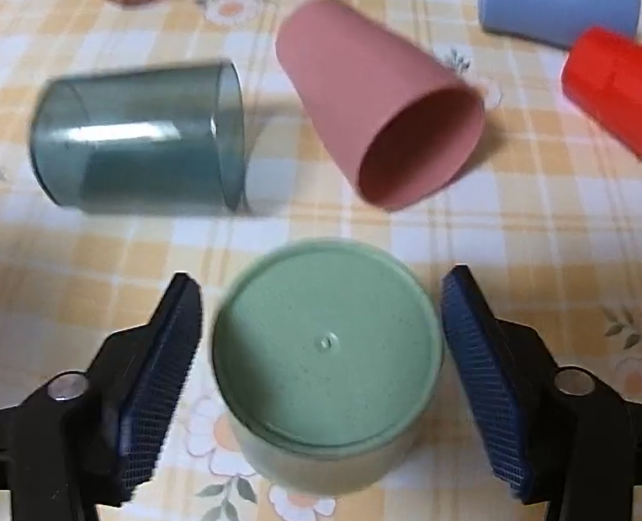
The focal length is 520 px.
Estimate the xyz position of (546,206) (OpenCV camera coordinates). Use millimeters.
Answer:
(118, -25, 254)

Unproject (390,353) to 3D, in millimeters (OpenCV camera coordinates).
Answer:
(16, 21, 116)

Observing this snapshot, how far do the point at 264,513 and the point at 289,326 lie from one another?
0.369 feet

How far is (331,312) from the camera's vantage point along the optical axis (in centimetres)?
12.2

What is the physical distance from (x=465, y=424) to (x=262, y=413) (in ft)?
0.408

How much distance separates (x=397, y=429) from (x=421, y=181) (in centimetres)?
16.8

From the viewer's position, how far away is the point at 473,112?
229 millimetres

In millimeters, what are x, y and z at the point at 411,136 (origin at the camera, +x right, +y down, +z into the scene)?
(47, -63, 259)

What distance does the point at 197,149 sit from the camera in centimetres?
20.1

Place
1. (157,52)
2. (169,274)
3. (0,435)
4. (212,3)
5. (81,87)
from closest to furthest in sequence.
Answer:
(0,435)
(81,87)
(169,274)
(157,52)
(212,3)

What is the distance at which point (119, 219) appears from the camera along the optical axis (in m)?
0.249

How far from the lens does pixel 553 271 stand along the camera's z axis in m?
0.237

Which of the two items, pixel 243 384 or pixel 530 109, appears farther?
pixel 530 109

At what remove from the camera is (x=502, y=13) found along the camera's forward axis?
0.288 metres

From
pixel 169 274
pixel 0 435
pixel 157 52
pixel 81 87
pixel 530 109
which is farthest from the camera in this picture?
pixel 157 52

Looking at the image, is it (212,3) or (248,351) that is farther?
(212,3)

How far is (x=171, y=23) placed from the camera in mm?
318

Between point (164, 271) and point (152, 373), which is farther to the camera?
point (164, 271)

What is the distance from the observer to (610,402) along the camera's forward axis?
7.1 cm

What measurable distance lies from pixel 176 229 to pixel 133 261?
0.087ft

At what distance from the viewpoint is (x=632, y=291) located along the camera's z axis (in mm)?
231

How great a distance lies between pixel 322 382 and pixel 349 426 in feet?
0.038

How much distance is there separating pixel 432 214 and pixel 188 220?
11.9 cm
